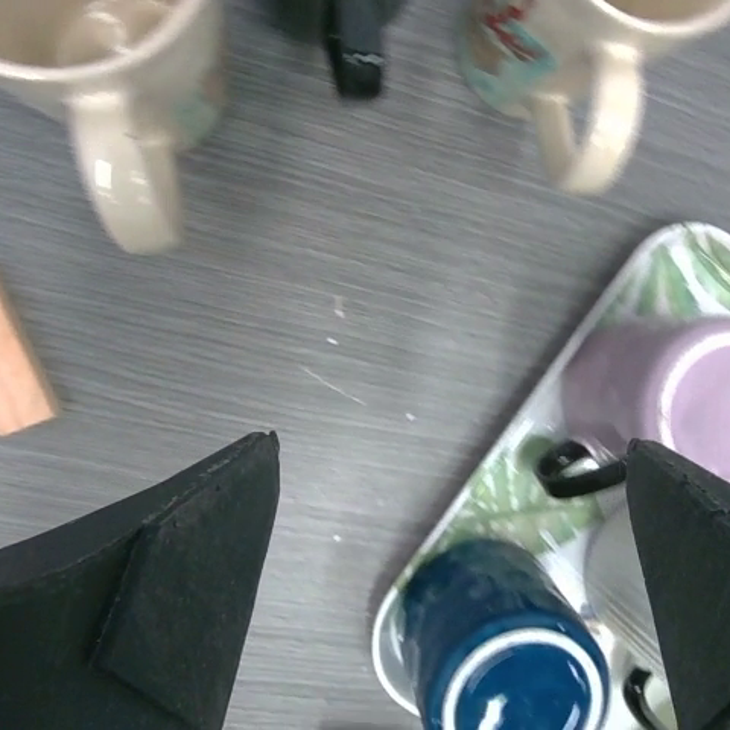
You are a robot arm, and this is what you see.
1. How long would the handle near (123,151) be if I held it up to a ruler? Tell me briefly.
In the real world, the longest dimension of the handle near (123,151) is about 48 mm.
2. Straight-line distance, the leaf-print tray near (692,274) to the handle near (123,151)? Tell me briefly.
The distance from the leaf-print tray near (692,274) to the handle near (123,151) is 293 mm.
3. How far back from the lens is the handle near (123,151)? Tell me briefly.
The estimated depth of the handle near (123,151) from the camera is 192 mm.
